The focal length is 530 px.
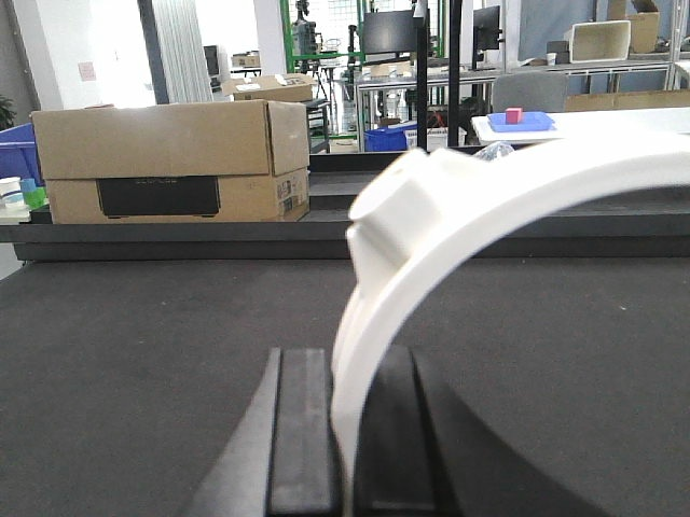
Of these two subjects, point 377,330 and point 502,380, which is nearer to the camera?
point 377,330

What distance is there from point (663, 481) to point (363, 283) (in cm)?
51.4

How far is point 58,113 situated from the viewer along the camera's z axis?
97.7 cm

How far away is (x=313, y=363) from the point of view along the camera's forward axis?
100 mm

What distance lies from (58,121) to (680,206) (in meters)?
1.166

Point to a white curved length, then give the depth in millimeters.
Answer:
(486,205), 79 millimeters

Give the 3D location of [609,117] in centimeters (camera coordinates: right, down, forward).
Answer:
(102.5, -47.8, 207.5)

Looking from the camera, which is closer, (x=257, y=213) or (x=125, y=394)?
(x=125, y=394)

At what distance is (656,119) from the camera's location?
197.8cm

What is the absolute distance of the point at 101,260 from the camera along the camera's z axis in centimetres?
105.6

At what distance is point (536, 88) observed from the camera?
2.685 metres

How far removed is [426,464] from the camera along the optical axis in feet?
0.266

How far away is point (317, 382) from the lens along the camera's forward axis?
95 millimetres

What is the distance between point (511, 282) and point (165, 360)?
521 millimetres

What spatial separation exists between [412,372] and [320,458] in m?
0.028

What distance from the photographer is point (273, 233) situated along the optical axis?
96.3 centimetres

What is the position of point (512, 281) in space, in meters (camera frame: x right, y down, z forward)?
(0.264, 0.063, 0.836)

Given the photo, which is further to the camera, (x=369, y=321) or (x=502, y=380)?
(x=502, y=380)
